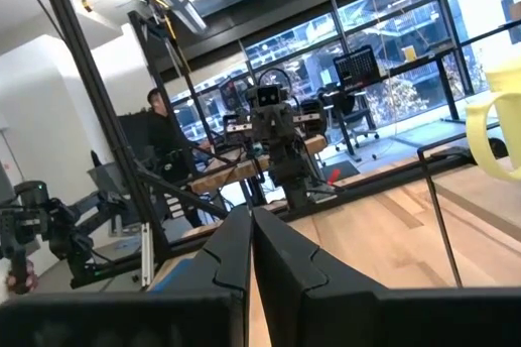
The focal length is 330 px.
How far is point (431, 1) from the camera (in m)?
4.127
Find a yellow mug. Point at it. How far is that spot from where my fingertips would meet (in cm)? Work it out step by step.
Where the fingertips would meet: at (257, 221), depth ≈ 10.9 cm
Yellow mug: at (520, 79), depth ≈ 20.3 cm
Forward = object depth − fingertip depth = 20.3 − 10.9 = 9.4 cm
Right of the fingertips ≈ 17.3 cm
Down from the fingertips ≈ -7.2 cm
Total distance = √(forward² + right² + down²) = √(9.4² + 17.3² + (-7.2)²) = 21.0 cm
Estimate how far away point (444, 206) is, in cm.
56.0
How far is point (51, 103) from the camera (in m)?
4.075
